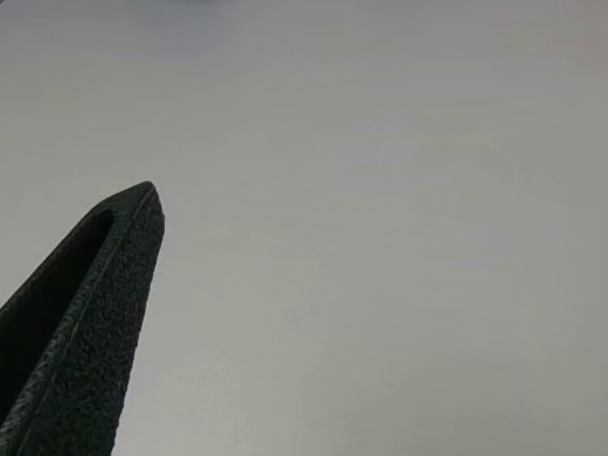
**Question:** What's the range from the camera to pixel <181, 154>?
(A) 24.2 inches (B) 5.6 inches (C) 14.8 inches (D) 9.1 inches
**Answer:** (C)

**Question:** Range to pixel <354, 194>?
(A) 13.3 inches (B) 24.3 inches
**Answer:** (A)

**Question:** how far away is pixel <301, 412> from the camera in this shot
(A) 14.8 inches (B) 21.9 inches (C) 10.0 inches
**Answer:** (C)

**Question:** I want to know how far pixel <354, 194> is from pixel <406, 120>.
(A) 2.5 inches (B) 4.5 inches
**Answer:** (A)

**Question:** I want the one farther from the camera, pixel <114, 6> or pixel <406, 120>.
(A) pixel <406, 120> (B) pixel <114, 6>
**Answer:** (B)

